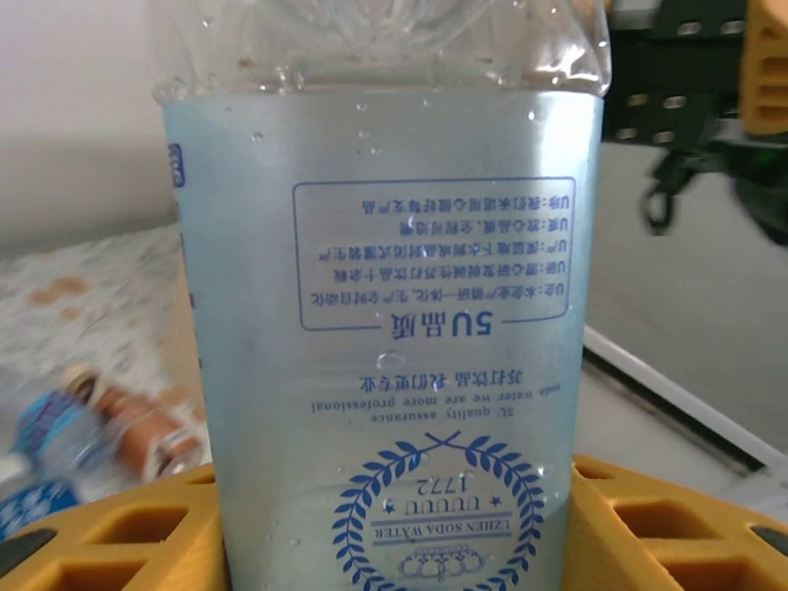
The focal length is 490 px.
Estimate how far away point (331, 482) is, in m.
0.061
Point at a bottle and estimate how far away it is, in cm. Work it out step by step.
Location: (394, 309)
Edges: (191, 295), (585, 295)
Span in the image = 585 - 191 = 394 px
Real span ≈ 5.0 cm
Distance from the camera = focal length · real span / span in the image = 490 · 5.0 / 394 = 6.2 cm
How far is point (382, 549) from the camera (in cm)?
6.4
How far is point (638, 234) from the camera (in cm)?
70.2
